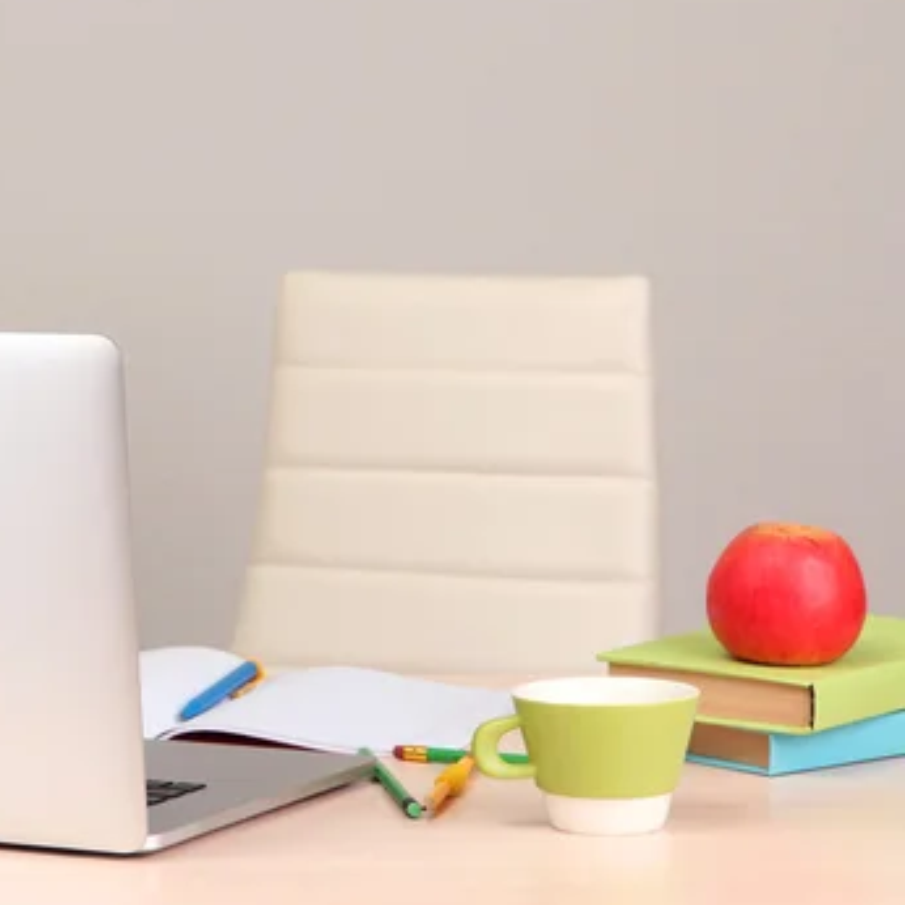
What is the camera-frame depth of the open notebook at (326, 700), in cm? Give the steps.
Edges: (140, 676), (512, 707)
Physical span across the view ≈ 21.3 cm
Apparent span = √((512 - 140)² + (707 - 676)²) = 373 px
Focal length ≈ 4360 px
Depth = focal length × physical span / apparent span = 4360 × 21.3 / 373 = 249.0 cm
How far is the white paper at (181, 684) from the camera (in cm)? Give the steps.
Edges: (139, 660), (243, 660)
Physical span across the view ≈ 6.2 cm
Apparent span = 243 - 139 = 104 px
Depth = focal length × physical span / apparent span = 4360 × 6.2 / 104 = 259.9 cm
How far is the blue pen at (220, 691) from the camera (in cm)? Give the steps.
Edges: (179, 721), (259, 665)
Physical span across the view ≈ 5.8 cm
Apparent span = √((259 - 179)² + (721 - 665)²) = 98 px
Depth = focal length × physical span / apparent span = 4360 × 5.8 / 98 = 258.0 cm
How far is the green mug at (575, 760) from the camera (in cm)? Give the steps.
Edges: (470, 749), (688, 749)
Physical span across the view ≈ 10.8 cm
Apparent span = 688 - 470 = 218 px
Depth = focal length × physical span / apparent span = 4360 × 10.8 / 218 = 216.0 cm
